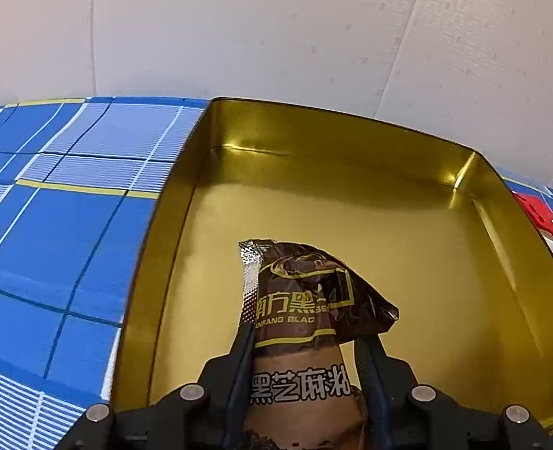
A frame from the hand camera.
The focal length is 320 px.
Where in the image do you see a brown snack packet, and how far from the camera (in inches)? (Use "missing" if it's out of view.)
Answer: (303,378), 3.5 in
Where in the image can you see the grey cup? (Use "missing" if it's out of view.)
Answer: missing
